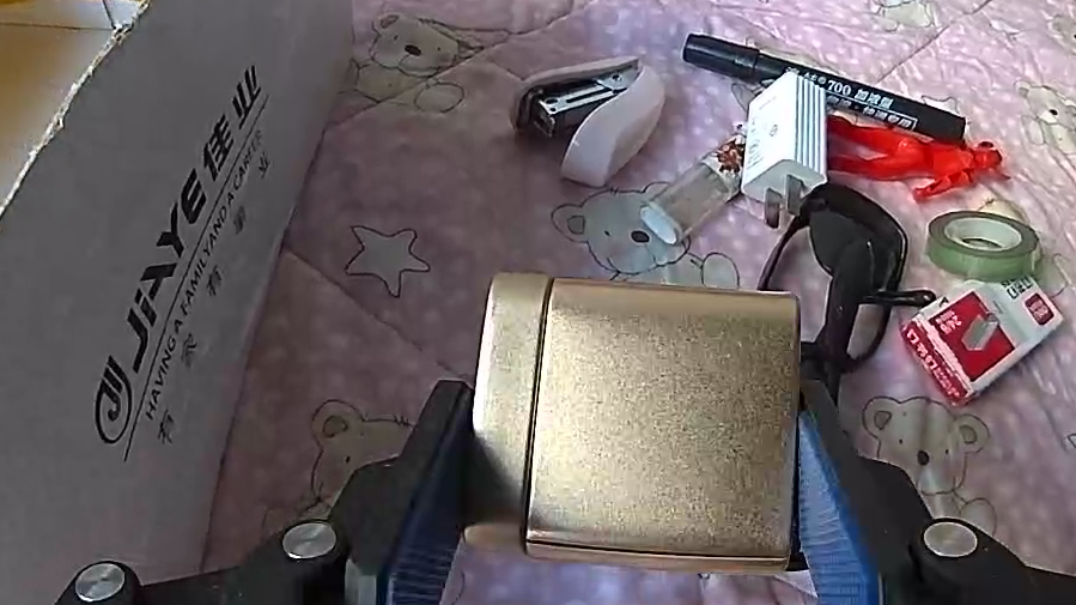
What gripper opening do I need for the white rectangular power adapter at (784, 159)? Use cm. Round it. Approx. 3 centimeters.
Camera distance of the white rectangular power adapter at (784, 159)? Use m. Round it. Approx. 0.26 meters.
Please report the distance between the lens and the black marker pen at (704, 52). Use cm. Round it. Approx. 33 centimeters.
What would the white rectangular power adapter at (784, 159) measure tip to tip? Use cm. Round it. Approx. 6 centimeters.
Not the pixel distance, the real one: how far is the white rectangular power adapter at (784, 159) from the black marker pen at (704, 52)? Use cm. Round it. Approx. 9 centimeters.
